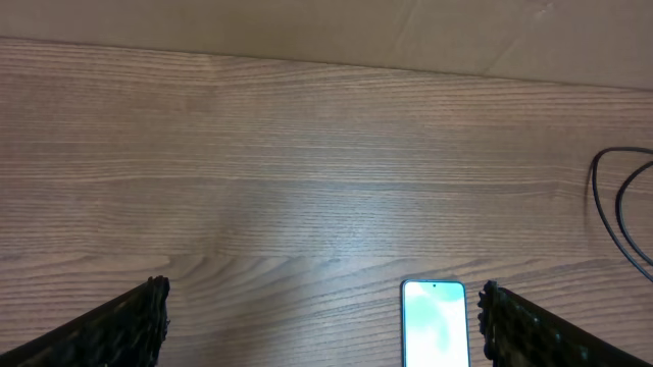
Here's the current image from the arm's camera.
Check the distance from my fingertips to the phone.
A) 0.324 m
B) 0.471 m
A) 0.324 m
